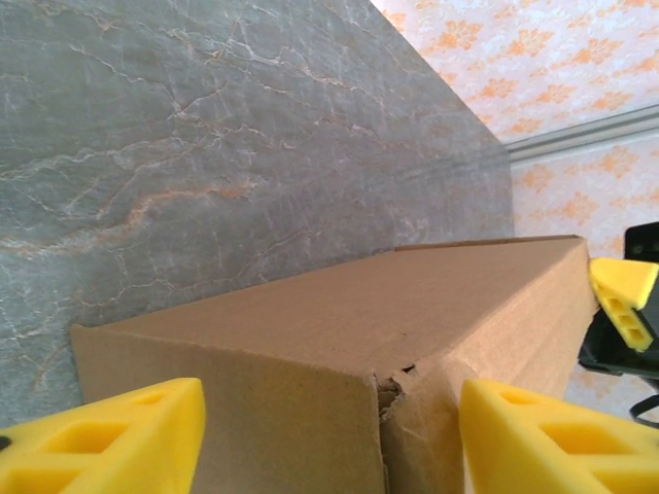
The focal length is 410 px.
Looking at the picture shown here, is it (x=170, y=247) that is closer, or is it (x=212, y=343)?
(x=212, y=343)

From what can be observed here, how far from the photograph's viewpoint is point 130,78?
0.21m

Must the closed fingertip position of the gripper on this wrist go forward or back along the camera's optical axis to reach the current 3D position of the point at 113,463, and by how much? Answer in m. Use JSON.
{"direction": "back", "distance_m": 0.035}

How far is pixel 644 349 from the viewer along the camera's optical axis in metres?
0.27

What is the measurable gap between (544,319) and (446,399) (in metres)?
0.10

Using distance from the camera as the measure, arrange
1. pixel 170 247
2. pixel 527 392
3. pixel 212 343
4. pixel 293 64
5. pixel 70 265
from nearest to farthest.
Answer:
1. pixel 527 392
2. pixel 212 343
3. pixel 70 265
4. pixel 170 247
5. pixel 293 64

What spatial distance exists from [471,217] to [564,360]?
388 mm

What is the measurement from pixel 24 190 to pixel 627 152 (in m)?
0.80

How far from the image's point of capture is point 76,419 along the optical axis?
7.1 centimetres

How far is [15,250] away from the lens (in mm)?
167

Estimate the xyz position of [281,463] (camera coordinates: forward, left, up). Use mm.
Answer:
(101, 11, -54)

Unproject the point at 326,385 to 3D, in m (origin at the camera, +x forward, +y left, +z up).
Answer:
(0.090, -0.001, -0.031)

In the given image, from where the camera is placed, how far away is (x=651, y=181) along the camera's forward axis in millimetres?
632

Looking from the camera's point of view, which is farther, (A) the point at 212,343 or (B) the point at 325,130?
(B) the point at 325,130

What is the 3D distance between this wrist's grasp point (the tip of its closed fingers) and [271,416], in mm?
19

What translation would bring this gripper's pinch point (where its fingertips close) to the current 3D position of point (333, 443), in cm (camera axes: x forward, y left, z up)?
(-0.4, -0.1, -0.9)

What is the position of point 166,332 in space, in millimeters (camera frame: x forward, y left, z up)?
(143, 56, -30)

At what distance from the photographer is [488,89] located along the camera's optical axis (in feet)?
1.98

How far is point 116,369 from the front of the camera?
15.4 centimetres

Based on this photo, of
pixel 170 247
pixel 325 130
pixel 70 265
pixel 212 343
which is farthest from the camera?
pixel 325 130

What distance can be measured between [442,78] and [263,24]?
0.37 metres

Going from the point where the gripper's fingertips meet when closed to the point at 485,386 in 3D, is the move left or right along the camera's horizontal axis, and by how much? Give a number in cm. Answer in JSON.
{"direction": "right", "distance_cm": 3.2}

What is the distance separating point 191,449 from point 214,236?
16.7cm

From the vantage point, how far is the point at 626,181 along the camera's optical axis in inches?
25.70

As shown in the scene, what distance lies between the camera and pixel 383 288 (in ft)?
0.62
